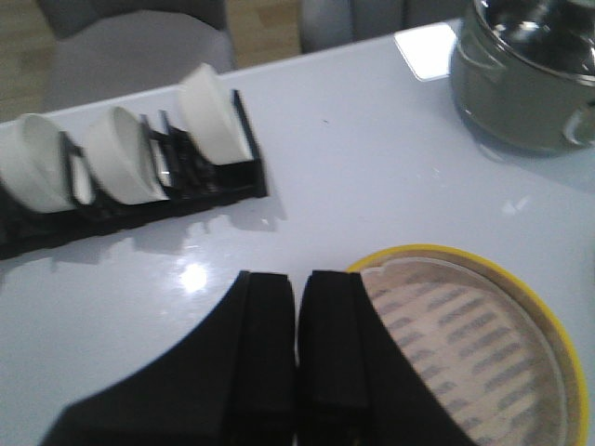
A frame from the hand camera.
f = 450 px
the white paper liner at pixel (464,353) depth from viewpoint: 40.8cm
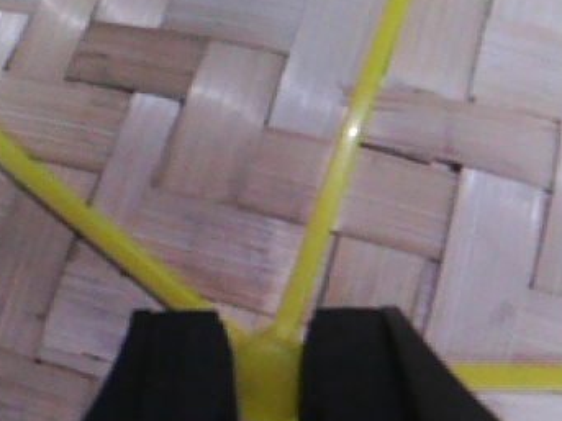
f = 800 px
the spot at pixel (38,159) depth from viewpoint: 14.7cm
